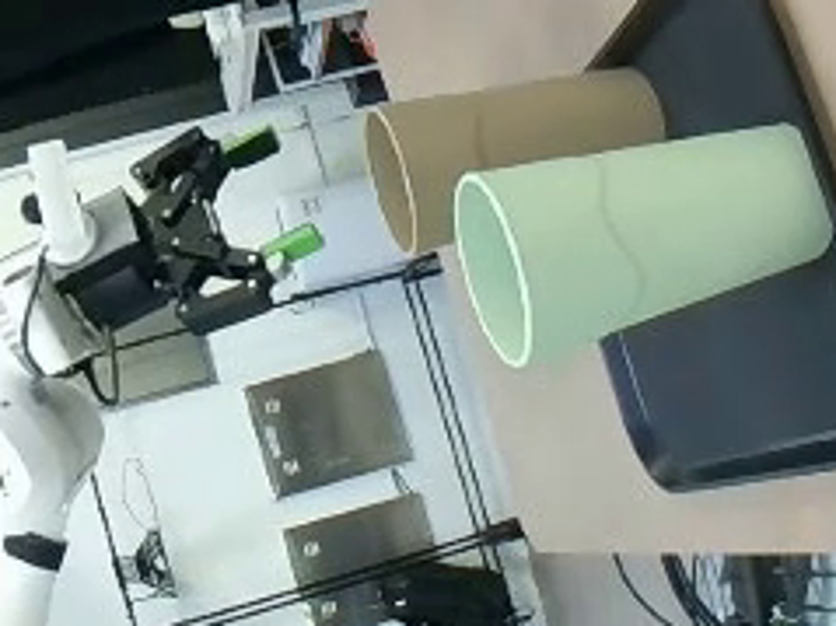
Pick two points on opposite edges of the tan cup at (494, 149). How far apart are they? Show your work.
Real span ≈ 16.9 cm
Endpoints: (374, 189), (653, 97)
Apparent span = √((653 - 374)² + (189 - 97)²) = 294 px
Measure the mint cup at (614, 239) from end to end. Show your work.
Real span ≈ 16.8 cm
Endpoints: (466, 279), (818, 185)
Apparent span = √((818 - 466)² + (279 - 185)²) = 364 px
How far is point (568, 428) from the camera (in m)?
1.02
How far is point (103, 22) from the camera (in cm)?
254.8
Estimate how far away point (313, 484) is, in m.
4.24
